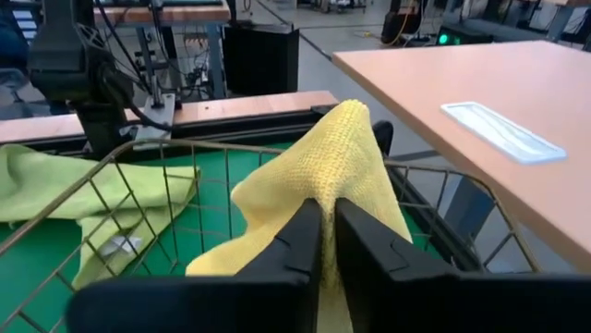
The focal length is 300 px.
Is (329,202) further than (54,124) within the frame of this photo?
No

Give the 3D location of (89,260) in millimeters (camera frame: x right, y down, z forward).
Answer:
(-179, 80, 258)

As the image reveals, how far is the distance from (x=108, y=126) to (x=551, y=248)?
0.557 metres

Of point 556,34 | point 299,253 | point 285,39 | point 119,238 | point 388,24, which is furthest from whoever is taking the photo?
point 388,24

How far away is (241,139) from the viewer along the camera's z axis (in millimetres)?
477

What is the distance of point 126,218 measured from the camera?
316mm

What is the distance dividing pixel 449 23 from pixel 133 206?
395.7 centimetres

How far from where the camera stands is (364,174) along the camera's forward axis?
0.386ft

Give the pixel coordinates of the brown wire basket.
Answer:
(212, 146)

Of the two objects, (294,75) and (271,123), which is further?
(294,75)

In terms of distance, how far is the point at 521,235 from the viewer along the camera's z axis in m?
0.171

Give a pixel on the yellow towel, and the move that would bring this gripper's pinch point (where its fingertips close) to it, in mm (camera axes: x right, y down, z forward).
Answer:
(343,185), offset (6, -12, -3)

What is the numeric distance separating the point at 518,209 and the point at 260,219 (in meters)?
0.365

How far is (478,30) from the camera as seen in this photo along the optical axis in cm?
311.5

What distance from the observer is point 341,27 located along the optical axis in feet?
16.141

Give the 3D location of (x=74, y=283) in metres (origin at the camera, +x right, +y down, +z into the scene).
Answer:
(-0.182, 0.096, 0.245)

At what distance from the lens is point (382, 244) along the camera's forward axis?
70 mm

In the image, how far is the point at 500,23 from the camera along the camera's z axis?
323.1 cm

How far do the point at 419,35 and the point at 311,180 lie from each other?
4893 millimetres
